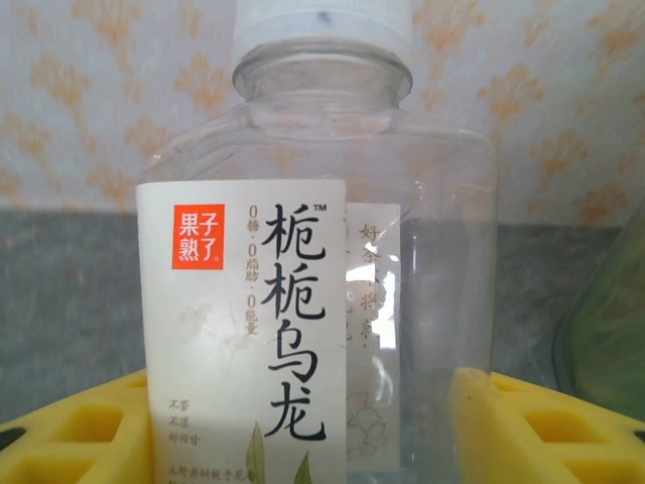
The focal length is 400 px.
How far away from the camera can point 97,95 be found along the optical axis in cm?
38.5

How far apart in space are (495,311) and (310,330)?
14.62 inches

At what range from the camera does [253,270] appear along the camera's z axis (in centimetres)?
6.5

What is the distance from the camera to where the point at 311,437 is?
2.53 inches

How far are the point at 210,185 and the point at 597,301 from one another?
13.56 inches

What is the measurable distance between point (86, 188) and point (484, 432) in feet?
1.722

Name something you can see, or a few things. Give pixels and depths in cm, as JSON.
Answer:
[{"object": "white-labelled bottle", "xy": [303, 253], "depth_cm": 6.6}]

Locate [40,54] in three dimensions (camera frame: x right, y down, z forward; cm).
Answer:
(-26.3, -16.9, 36.0)

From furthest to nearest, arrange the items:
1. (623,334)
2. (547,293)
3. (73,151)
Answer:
(73,151)
(547,293)
(623,334)

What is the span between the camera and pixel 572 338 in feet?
1.104

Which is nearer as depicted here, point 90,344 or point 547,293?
point 90,344

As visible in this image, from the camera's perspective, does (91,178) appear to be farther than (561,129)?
Yes

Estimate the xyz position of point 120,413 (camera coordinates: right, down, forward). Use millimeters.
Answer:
(-37, 31, 70)

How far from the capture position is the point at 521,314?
1.265 ft

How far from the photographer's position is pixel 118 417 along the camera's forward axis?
7.0cm

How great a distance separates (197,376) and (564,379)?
36.3 centimetres

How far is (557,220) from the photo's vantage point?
0.465 m

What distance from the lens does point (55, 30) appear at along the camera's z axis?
0.343 meters
